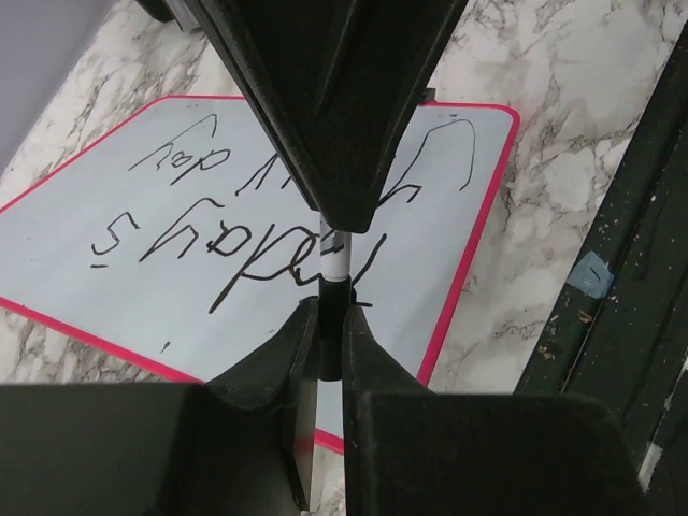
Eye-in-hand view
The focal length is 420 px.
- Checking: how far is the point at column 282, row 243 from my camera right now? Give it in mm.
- about 277mm
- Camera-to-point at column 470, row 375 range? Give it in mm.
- about 340mm
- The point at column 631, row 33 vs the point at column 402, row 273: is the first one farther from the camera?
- yes
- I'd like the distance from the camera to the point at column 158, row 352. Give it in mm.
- about 234mm
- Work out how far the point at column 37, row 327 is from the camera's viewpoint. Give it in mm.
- about 496mm
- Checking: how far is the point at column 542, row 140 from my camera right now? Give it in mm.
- about 374mm
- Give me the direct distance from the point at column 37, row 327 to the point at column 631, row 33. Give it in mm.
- about 697mm
